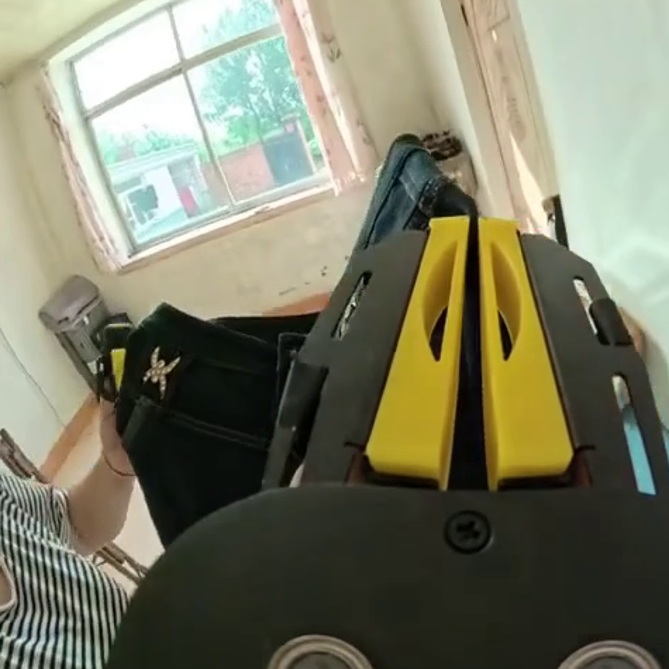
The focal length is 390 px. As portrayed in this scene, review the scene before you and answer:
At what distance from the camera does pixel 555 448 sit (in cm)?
6.0

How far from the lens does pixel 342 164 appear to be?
3.63m

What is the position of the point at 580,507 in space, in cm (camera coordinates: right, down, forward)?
(3.3, 2.7, 4.8)

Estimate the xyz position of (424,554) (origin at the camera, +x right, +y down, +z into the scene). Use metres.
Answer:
(0.010, 0.031, 0.052)

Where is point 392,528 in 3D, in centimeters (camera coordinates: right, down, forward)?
(0.6, 2.8, 5.5)

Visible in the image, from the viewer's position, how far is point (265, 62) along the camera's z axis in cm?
345.3

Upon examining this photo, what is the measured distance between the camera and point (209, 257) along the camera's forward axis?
14.321 ft

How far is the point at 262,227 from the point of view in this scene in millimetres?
4108

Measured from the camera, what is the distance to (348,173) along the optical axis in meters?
3.65

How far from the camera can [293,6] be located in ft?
10.22

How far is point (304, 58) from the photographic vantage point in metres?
3.22

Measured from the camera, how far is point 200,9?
3.40 meters
